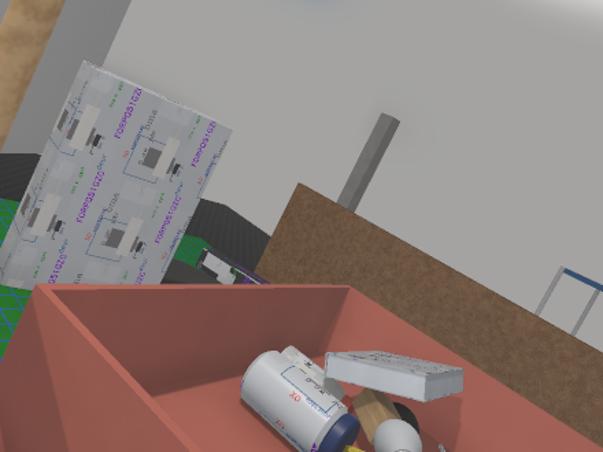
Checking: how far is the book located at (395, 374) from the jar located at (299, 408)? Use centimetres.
about 12.8 centimeters

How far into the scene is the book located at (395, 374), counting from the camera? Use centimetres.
about 66.5 centimeters

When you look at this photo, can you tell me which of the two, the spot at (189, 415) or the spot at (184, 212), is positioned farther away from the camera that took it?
the spot at (184, 212)

